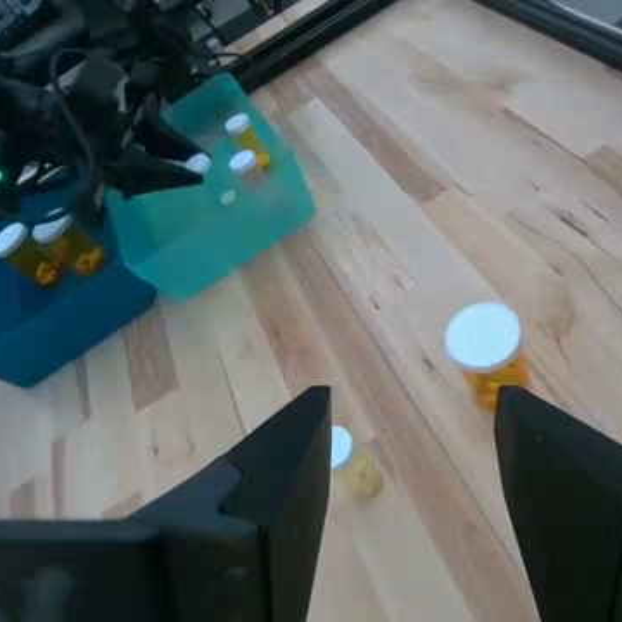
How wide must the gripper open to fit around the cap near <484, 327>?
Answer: 45 mm.
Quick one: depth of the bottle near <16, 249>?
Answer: 617 mm.
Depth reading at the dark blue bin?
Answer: 510 mm.
